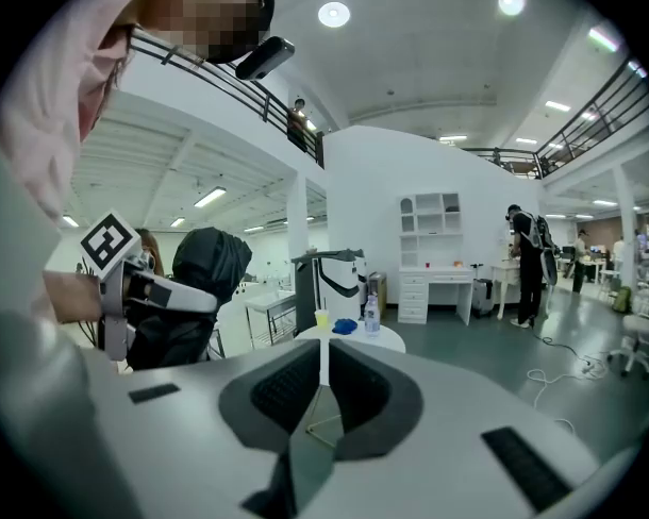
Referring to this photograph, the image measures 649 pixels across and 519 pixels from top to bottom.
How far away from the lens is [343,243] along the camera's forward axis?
295.2 cm

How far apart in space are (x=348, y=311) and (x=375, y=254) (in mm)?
1387

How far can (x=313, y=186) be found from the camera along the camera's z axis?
9.267 feet

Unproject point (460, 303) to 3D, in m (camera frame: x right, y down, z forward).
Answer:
(2.064, 0.669, 1.983)

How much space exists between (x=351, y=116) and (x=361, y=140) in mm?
3734

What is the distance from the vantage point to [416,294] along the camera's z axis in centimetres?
192.8

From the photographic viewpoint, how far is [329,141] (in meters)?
2.946

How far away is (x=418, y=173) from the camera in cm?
223.8

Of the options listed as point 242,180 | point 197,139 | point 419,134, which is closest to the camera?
point 197,139

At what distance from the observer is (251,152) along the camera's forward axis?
1643 mm

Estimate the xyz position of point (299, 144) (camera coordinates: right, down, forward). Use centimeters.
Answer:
(-44.1, -206.6, 249.9)

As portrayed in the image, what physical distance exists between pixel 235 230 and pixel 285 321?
4747 millimetres

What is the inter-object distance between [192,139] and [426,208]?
10.378 ft

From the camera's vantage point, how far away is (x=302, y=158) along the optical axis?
93.29 inches

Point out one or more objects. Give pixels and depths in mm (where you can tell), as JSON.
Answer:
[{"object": "walls", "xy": [381, 180], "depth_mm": 2537}, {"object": "round recessed ceiling lights", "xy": [335, 13]}, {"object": "railed mezzanine", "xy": [221, 85]}]

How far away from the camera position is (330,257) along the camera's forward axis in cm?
159.5

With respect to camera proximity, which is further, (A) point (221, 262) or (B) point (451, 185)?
(B) point (451, 185)

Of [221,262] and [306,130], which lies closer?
[221,262]
